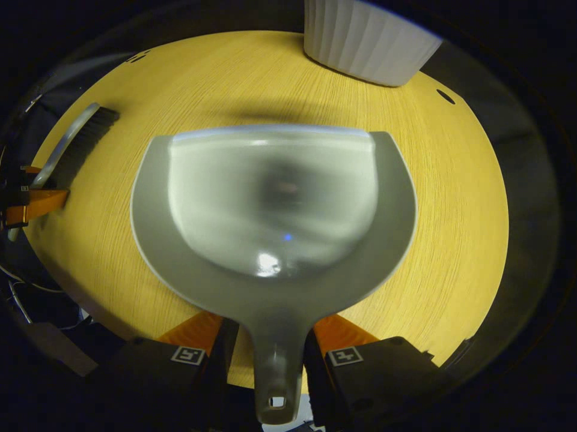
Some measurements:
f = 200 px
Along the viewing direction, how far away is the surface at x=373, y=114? 16.7cm.
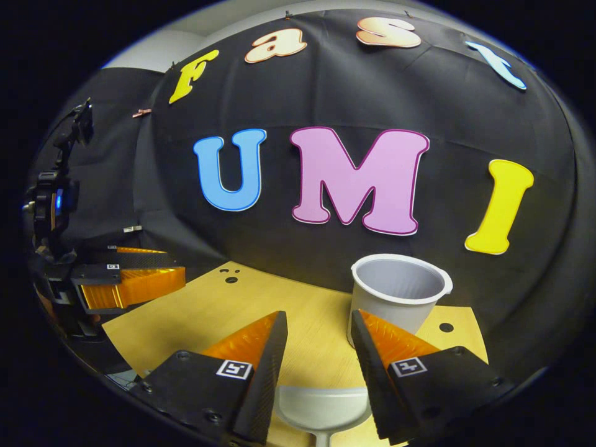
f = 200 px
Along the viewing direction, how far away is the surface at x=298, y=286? 73.8cm.
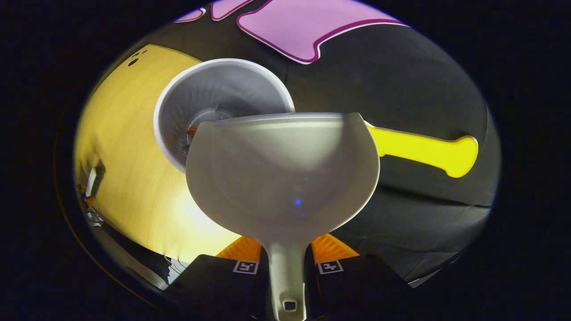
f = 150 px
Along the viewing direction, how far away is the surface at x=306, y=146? 16.2cm.
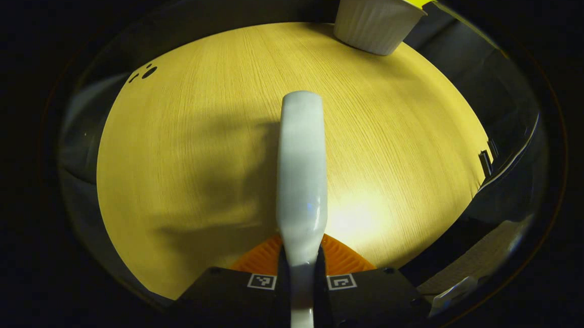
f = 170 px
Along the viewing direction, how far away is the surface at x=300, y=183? 9.8cm.
